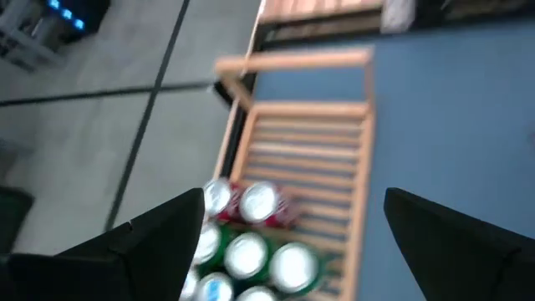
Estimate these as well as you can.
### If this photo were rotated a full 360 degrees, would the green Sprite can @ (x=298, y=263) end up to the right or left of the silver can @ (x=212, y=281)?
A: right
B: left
A

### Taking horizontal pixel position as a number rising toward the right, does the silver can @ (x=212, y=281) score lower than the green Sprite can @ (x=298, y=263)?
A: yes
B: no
A

